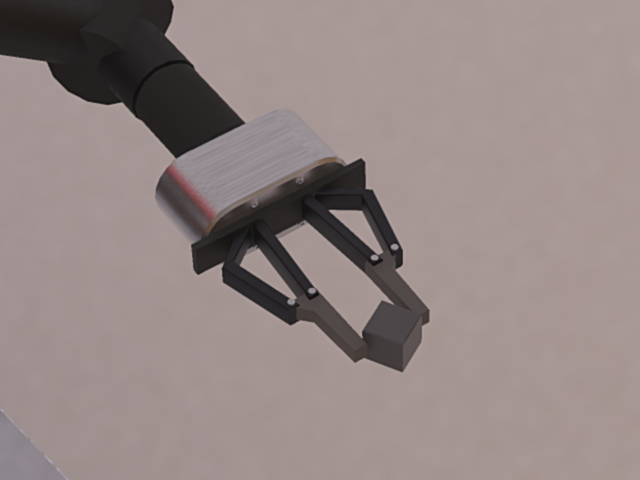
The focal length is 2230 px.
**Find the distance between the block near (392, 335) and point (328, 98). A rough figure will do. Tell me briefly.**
Around 1.4 m, point to point.

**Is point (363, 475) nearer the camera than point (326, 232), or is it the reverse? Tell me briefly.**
Point (326, 232), by the look of it.

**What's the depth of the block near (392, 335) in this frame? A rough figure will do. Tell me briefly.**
Looks like 1.3 m.

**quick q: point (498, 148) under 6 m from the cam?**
yes

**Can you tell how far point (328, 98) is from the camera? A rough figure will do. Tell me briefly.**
2.7 m or so.

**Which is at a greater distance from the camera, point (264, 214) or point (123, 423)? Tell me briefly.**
Looks like point (123, 423).

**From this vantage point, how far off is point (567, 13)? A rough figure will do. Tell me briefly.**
Around 2.8 m.

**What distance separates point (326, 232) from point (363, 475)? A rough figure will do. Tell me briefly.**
About 0.9 m.

